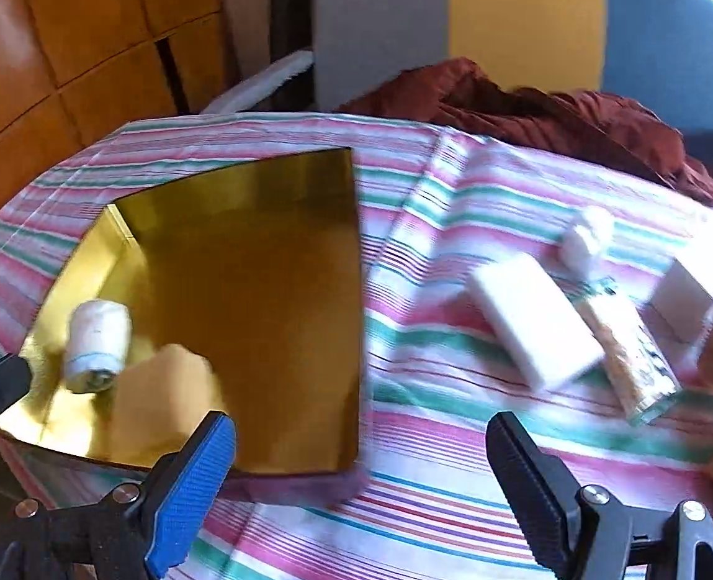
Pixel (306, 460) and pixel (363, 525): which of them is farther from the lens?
pixel (306, 460)
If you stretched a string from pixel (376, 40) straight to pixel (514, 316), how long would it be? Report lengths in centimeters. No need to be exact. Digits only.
91
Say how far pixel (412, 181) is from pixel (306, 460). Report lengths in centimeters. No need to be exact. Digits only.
28
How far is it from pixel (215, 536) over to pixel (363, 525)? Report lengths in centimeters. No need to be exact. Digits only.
9
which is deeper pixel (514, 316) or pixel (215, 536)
pixel (514, 316)
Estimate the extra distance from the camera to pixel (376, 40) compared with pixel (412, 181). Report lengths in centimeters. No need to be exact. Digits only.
47
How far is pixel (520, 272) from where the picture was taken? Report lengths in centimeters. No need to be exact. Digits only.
25
